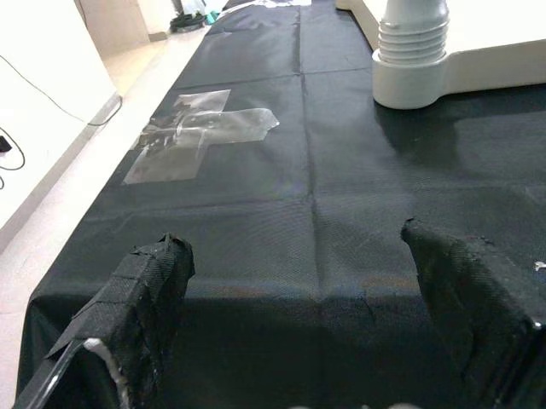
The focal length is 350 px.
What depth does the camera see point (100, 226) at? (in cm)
22.7 centimeters.

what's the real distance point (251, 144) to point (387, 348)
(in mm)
182 millimeters.

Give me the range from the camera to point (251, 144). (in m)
0.280 meters.

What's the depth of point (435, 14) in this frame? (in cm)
23.4 centimeters.

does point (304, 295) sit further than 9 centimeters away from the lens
Yep.

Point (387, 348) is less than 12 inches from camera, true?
Yep.

